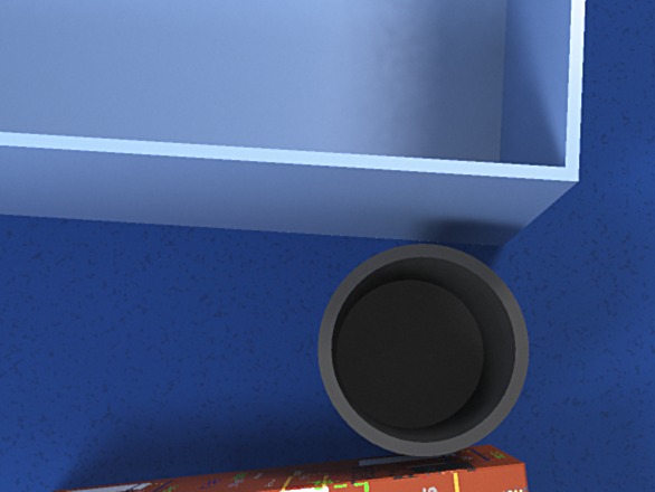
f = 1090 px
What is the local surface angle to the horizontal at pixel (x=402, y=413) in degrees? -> 0 deg
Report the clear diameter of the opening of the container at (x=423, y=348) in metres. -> 0.067 metres
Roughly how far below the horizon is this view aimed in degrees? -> 83 deg
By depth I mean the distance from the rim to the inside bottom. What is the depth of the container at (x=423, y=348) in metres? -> 0.099 metres
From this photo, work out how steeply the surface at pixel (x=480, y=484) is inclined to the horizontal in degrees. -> 0 deg
